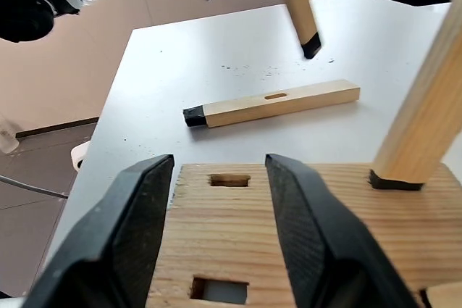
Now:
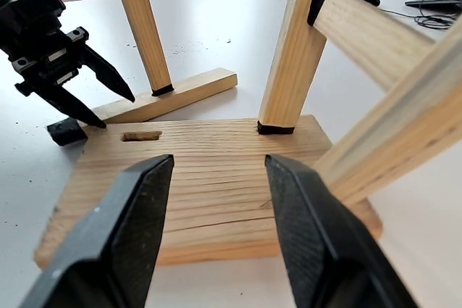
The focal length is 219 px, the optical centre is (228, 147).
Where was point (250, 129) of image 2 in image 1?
[359, 180]
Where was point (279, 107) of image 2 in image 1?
[408, 160]
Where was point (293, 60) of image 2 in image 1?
[442, 106]
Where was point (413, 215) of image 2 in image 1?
out of view
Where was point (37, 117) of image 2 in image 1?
[146, 134]
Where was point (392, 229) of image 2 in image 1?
out of view
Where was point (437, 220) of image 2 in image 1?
out of view
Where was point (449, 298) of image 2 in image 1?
out of view
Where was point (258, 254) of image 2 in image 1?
out of view
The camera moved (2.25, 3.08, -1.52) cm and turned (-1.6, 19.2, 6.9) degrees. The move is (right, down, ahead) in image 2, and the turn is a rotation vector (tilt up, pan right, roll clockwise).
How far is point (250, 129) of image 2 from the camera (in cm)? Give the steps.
Match in image 1: (359, 180)
Lens distortion: small
With the camera's turn undone = (359, 180) rotated by (1.6, -19.2, -6.9) degrees = (275, 160)
Shift in y = 160 − 129 = 31 px
Pixels from centre = 160 − 147 = 13 px
Depth = (focal length × move down − pixels from centre × move ahead) / shift = (219 × 3.08 − 13 × (-1.52)) / 31 = (674.52 − (-19.76)) / 31 = 694.28 / 31 = 22.4 cm
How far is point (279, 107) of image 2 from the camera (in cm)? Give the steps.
Match in image 1: (408, 160)
Lens distortion: small
With the camera's turn undone = (408, 160) rotated by (1.6, -19.2, -6.9) degrees = (309, 138)
Shift in y = 138 − 107 = 31 px
Pixels from centre = 138 − 147 = -9 px
Depth = (focal length × move down − pixels from centre × move ahead) / shift = (219 × 3.08 − (-9) × (-1.52)) / 31 = (674.52 − 13.68) / 31 = 660.84 / 31 = 21.3 cm
